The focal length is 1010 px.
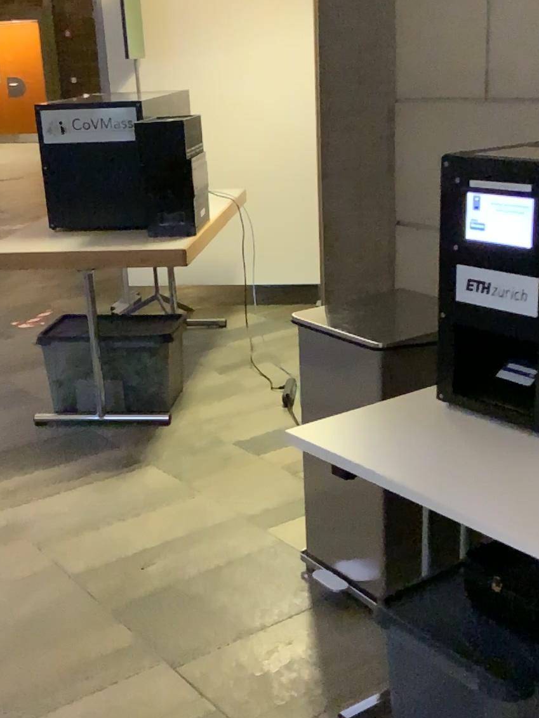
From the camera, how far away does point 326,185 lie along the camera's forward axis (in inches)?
134

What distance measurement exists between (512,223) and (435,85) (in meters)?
1.33

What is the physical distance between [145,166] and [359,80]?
1.16m

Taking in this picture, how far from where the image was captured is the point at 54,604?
278 cm

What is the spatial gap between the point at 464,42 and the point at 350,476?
1568mm

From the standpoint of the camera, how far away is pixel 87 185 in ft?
13.8

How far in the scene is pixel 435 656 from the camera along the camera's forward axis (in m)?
1.93

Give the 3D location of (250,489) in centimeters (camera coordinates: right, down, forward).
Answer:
(-7, 45, 347)

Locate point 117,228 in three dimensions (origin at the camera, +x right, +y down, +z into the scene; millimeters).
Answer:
(-611, -523, 4059)

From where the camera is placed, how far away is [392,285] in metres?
3.43

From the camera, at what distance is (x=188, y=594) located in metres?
2.81

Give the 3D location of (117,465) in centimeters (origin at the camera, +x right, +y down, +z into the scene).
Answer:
(-56, 39, 371)

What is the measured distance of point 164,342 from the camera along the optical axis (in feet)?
14.7

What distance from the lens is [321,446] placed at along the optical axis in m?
1.93

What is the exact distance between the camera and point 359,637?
2.59 m
